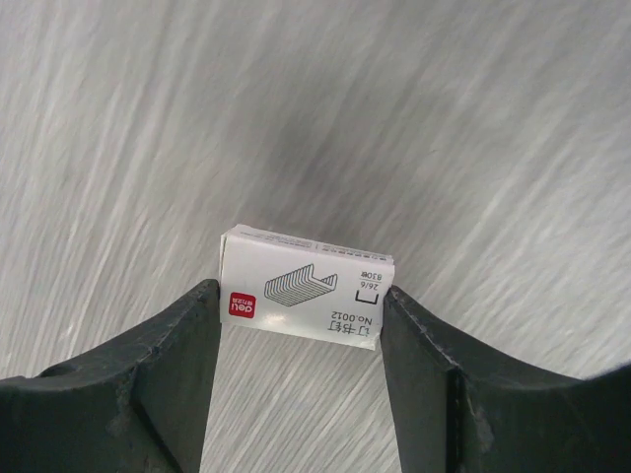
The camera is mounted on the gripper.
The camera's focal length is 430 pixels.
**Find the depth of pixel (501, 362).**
approximately 80 millimeters

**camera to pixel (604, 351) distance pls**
approximately 165 millimeters

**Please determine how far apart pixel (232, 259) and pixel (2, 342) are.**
approximately 178 millimeters

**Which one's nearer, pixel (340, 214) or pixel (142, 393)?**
pixel (142, 393)

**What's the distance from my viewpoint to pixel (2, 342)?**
approximately 227 millimeters

